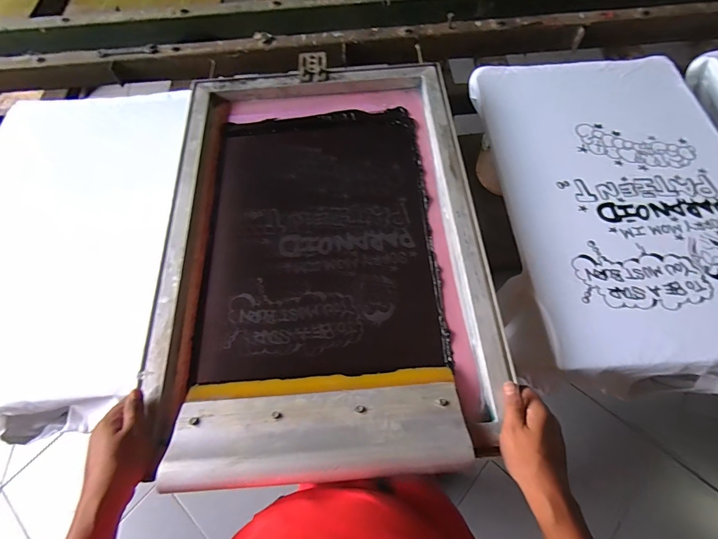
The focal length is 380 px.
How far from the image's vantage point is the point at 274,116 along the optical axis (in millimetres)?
707

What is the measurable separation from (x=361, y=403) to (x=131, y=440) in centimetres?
25.2

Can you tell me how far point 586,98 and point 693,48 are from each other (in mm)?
374

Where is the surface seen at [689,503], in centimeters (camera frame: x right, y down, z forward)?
(108.4, 76.8, 123.1)

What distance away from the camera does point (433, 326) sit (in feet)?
1.680

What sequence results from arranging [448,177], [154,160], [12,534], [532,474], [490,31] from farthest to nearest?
[12,534], [154,160], [490,31], [448,177], [532,474]

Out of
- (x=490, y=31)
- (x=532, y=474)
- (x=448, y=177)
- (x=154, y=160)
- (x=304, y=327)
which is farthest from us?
(x=154, y=160)

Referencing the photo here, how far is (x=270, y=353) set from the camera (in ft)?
1.635

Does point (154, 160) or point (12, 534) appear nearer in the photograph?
point (154, 160)

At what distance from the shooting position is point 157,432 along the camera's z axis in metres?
0.436

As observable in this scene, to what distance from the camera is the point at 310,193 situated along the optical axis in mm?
618

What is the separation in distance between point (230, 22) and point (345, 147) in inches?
18.68

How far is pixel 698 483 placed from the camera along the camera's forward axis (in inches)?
48.55

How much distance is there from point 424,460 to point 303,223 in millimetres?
370

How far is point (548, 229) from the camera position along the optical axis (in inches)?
23.84

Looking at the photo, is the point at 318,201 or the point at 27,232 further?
the point at 27,232

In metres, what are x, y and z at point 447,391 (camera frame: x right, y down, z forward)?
(0.106, 0.146, 0.449)

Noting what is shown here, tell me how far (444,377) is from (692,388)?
0.437 m

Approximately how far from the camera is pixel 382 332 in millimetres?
510

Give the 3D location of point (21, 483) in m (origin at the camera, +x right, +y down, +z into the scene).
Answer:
(-1.170, 0.740, 1.304)

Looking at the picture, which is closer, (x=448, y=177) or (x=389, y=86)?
(x=448, y=177)

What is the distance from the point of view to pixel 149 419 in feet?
1.443

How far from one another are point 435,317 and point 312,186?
0.291 metres
